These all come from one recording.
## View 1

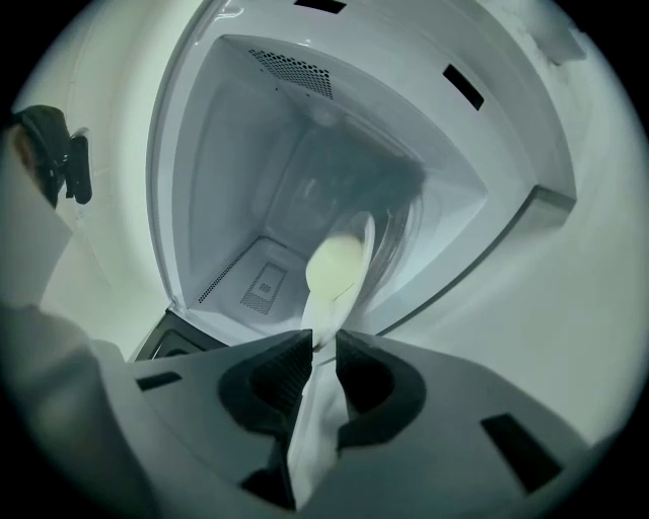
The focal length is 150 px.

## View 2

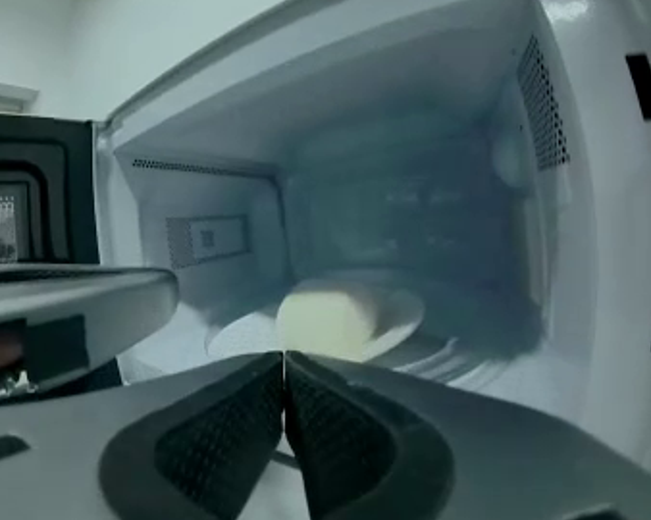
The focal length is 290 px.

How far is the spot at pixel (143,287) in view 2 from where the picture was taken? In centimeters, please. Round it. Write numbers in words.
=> eleven centimetres
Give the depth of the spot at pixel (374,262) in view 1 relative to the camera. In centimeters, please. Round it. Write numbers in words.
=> fourteen centimetres
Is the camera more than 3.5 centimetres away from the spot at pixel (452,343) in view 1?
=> yes
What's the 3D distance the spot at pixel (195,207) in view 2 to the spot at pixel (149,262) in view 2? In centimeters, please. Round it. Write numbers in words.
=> nine centimetres
